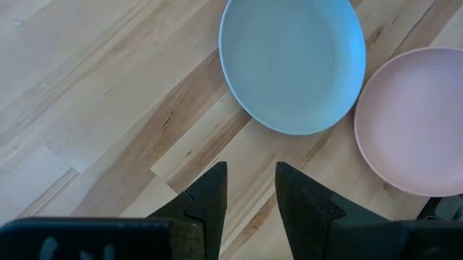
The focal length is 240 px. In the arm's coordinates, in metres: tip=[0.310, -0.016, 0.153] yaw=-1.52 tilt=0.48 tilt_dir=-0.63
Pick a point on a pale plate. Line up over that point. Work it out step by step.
Pale plate: at (293, 61)
Going straight down, the gripper lands at: (197, 152)
Gap right in the image ≈ 0.123 m
Gap up in the image ≈ 0.113 m
Image right, in the arm's axes = (cos(yaw), sin(yaw)) = (cos(-1.52), sin(-1.52)) = (0.051, -0.999)
Image up, in the arm's axes = (-sin(yaw), cos(yaw)) = (0.999, 0.051)
Move = gap right * image right + gap up * image up = 0.123 * (0.051, -0.999) + 0.113 * (0.999, 0.051) = (0.119, -0.117) m
Target = tip + move = (0.310, -0.016) + (0.119, -0.117) = (0.429, -0.133) m
Length of the move = sqrt(0.119^2 + (-0.117)^2) = 0.167 m
Lined up before moving (within 0.02 m)? 0.167 >= 0.02, so no
